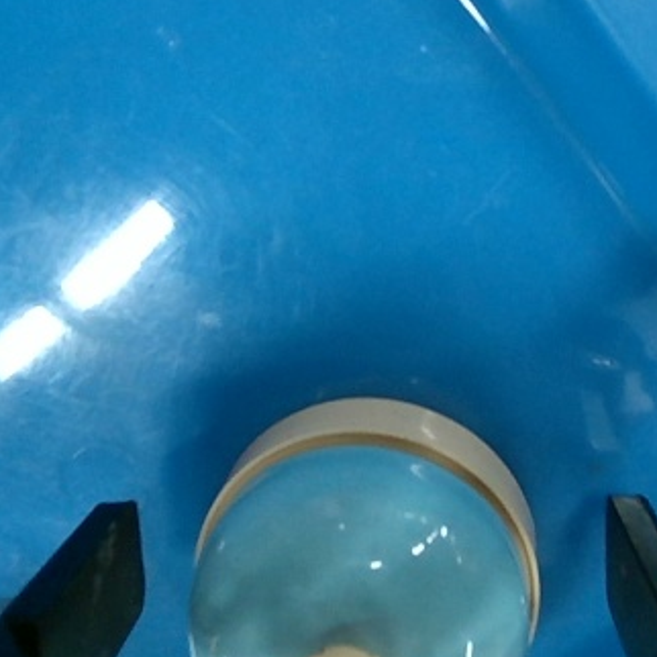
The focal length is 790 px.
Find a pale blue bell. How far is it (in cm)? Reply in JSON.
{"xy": [364, 566], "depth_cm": 12.3}
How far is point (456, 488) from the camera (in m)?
0.134
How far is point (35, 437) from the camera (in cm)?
15.6
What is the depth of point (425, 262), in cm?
14.7
